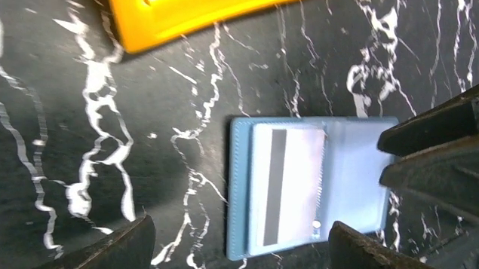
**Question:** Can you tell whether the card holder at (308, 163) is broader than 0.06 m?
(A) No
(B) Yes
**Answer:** B

